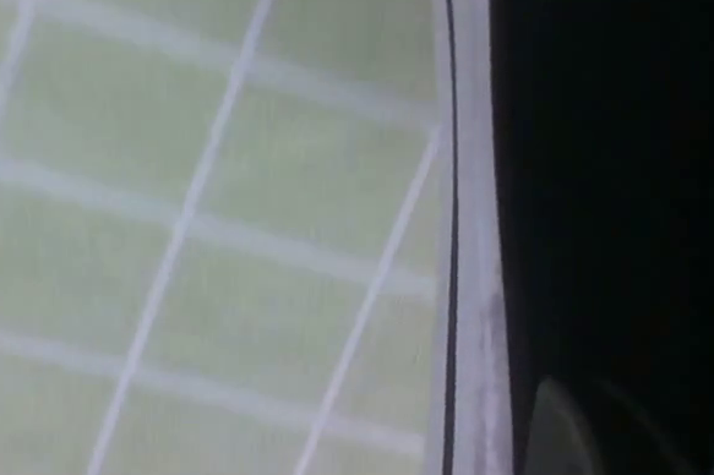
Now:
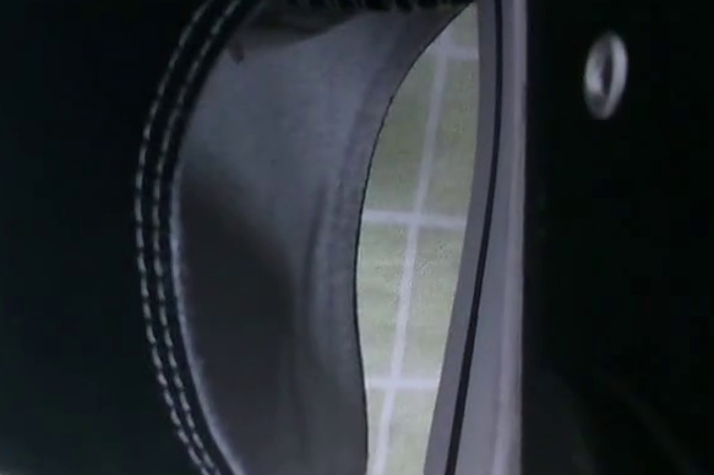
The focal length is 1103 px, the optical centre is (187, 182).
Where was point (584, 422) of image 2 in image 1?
on the gripper
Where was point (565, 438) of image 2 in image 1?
on the gripper
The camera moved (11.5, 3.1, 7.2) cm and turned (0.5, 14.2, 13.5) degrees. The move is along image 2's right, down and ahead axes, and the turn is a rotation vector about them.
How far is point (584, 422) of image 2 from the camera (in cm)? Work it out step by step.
In image 1: it moves with the camera, so can't triangulate
Depth ≈ 10.3 cm
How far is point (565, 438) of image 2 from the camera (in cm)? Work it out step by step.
In image 1: it moves with the camera, so can't triangulate
Depth ≈ 10.4 cm
